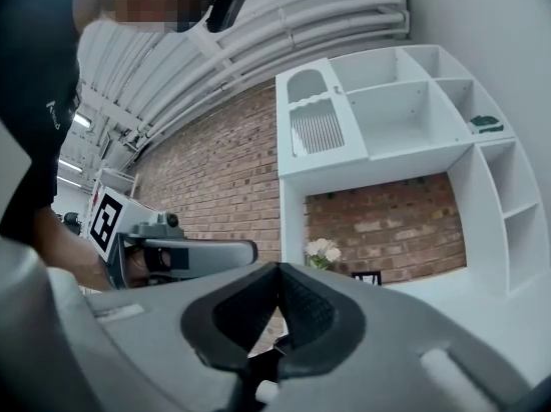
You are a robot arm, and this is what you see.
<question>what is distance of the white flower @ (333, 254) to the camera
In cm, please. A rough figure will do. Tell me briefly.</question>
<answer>Around 53 cm.</answer>
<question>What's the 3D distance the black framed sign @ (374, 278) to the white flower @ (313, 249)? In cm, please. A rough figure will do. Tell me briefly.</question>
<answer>About 27 cm apart.</answer>
